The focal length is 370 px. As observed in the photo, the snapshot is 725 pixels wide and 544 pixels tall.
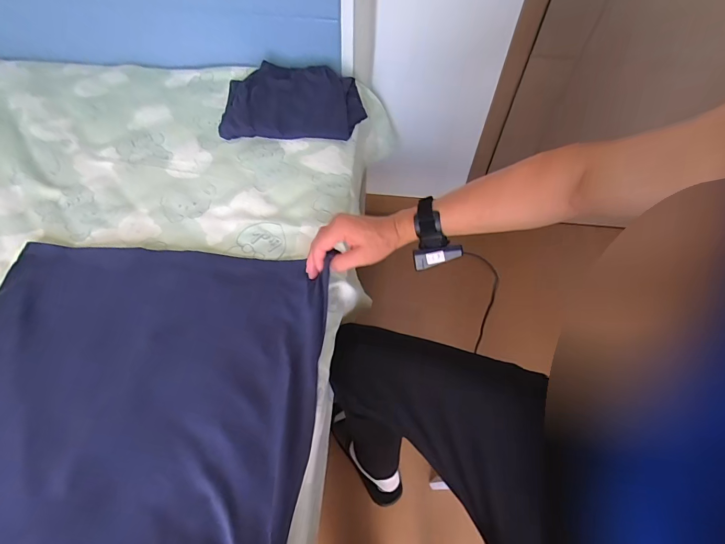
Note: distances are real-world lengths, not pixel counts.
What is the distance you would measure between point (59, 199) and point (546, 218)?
2.801 ft

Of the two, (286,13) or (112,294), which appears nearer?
(112,294)

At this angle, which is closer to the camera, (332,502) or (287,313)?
(287,313)

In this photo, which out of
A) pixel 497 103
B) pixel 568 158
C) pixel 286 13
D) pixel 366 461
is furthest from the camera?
pixel 497 103

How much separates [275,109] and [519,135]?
0.962m

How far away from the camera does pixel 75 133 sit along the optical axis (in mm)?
827

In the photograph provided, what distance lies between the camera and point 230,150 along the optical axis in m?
0.806

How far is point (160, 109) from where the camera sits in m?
0.881

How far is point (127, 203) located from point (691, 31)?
1.732 metres

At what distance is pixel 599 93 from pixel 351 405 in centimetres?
135.2

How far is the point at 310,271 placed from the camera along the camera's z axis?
22.25 inches

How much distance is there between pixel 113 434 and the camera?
1.495 feet

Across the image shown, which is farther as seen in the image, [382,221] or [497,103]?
[497,103]

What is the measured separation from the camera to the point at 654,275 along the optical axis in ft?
1.945

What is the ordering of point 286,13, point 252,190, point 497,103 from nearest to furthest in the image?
point 252,190, point 286,13, point 497,103

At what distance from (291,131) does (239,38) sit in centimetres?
42.2

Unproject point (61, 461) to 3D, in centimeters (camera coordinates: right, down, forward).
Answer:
(-35.3, 22.2, 43.8)

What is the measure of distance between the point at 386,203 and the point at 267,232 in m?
0.875

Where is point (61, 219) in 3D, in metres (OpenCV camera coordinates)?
(-0.553, -0.097, 0.688)

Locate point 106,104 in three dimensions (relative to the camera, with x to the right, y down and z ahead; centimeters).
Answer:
(-61.4, -40.1, 89.7)

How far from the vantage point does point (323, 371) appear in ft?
1.764

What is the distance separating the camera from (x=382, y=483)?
2.817 ft

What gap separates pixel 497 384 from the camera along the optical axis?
1.764ft
